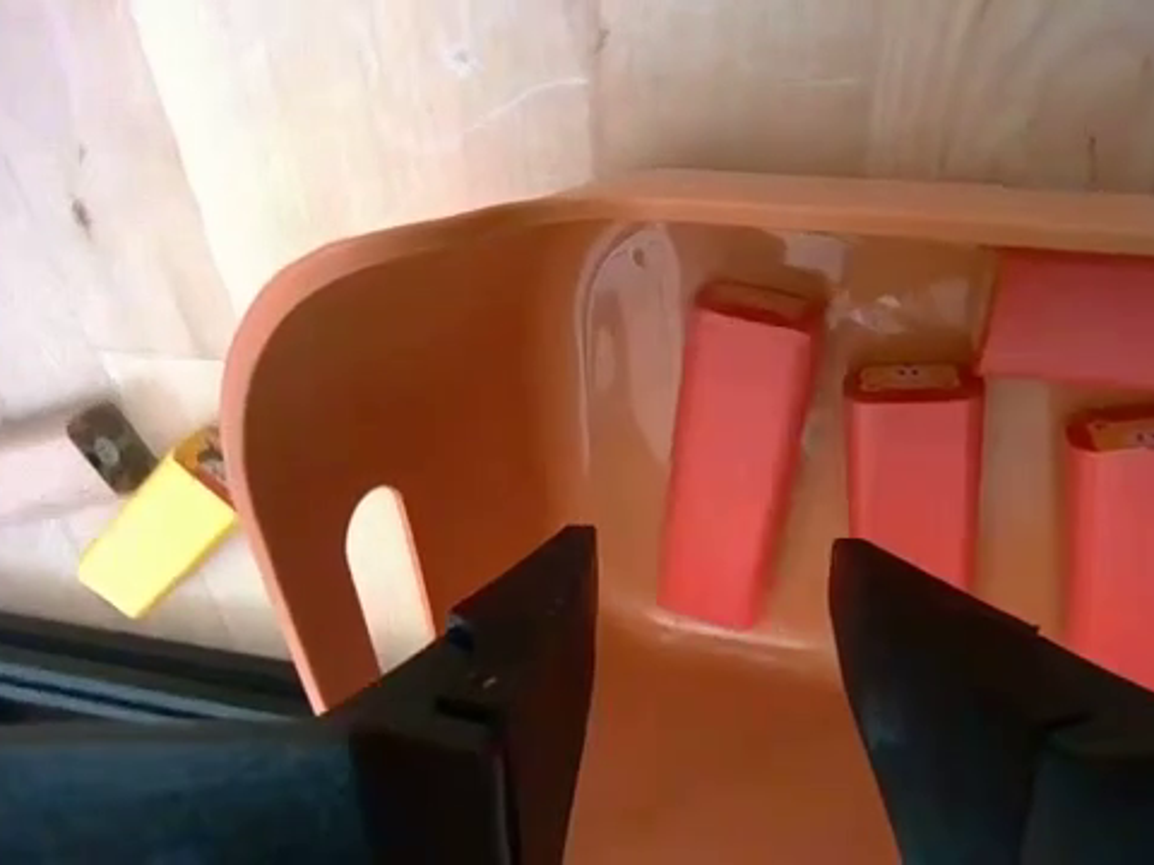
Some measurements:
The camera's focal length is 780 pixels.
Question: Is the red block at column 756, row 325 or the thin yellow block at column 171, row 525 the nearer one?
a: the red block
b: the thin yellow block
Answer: a

